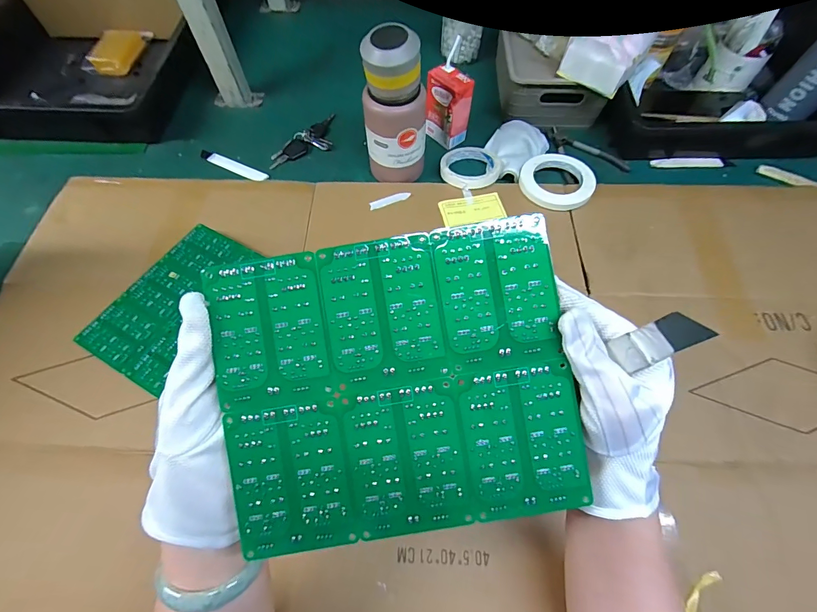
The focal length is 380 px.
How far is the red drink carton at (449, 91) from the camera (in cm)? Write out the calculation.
Edges: (457, 35), (453, 148)
Physical span ≈ 18.5 cm
Span in the image = √((457 − 453)² + (148 − 35)²) = 113 px
Depth = focal length × physical span ÷ span in the image = 380 × 18.5 ÷ 113 = 62.2 cm
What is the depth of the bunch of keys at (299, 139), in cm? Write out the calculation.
Edges: (269, 168), (335, 115)
Physical span ≈ 14.8 cm
Span in the image = √((335 − 269)² + (168 − 115)²) = 85 px
Depth = focal length × physical span ÷ span in the image = 380 × 14.8 ÷ 85 = 66.2 cm
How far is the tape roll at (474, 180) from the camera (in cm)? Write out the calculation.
Edges: (439, 168), (502, 168)
Physical span ≈ 10.2 cm
Span in the image = 502 − 439 = 63 px
Depth = focal length × physical span ÷ span in the image = 380 × 10.2 ÷ 63 = 61.5 cm
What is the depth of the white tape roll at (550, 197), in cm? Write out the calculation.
Edges: (518, 182), (596, 182)
Physical span ≈ 12.5 cm
Span in the image = 596 − 518 = 78 px
Depth = focal length × physical span ÷ span in the image = 380 × 12.5 ÷ 78 = 60.9 cm
